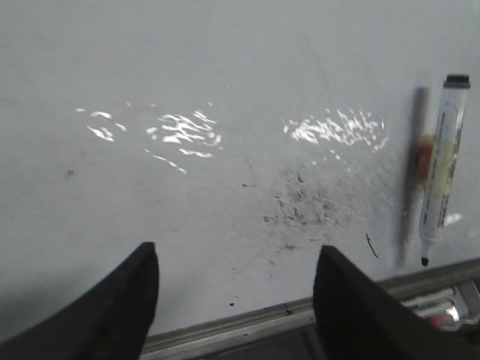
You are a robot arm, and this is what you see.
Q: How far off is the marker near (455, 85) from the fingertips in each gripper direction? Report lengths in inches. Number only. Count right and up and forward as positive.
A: (+5.6, +1.4, +5.8)
